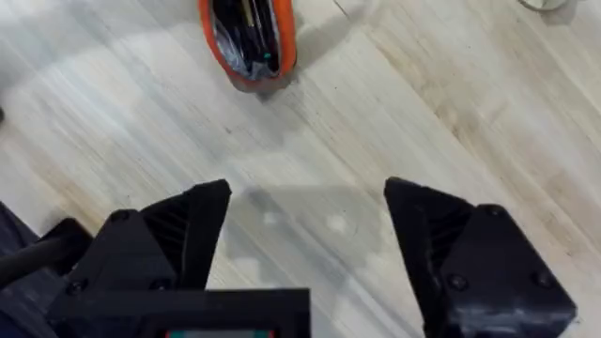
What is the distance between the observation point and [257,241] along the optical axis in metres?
0.421

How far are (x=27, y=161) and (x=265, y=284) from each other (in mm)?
308

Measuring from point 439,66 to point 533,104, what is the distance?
0.145 meters

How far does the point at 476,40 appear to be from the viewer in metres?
0.458

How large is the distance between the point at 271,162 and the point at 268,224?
3.01 inches

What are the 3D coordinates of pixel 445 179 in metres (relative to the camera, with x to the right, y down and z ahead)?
(0.185, 0.021, 0.452)

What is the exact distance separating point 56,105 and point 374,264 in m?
0.423

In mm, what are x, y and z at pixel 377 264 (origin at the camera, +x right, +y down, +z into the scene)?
(93, 128, 440)

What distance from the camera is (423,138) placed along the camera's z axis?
0.448m

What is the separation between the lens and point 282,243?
1.394 ft

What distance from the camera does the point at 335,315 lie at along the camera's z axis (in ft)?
1.422

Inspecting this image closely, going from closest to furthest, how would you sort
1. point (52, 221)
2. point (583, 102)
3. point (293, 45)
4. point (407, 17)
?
point (293, 45), point (52, 221), point (407, 17), point (583, 102)

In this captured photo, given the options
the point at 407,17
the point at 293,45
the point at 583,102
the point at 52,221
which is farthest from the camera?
the point at 583,102

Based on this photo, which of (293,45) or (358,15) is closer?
(293,45)

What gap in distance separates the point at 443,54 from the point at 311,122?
0.198 meters

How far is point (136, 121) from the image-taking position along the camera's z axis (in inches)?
15.90

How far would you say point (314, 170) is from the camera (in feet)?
1.411

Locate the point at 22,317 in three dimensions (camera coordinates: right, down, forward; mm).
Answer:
(-883, 481, 1075)

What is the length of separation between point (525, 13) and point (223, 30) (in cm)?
40.4

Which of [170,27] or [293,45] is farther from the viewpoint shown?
[170,27]

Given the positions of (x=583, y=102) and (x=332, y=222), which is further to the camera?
(x=583, y=102)

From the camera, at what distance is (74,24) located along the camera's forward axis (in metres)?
0.396

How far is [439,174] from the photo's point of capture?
0.451 meters
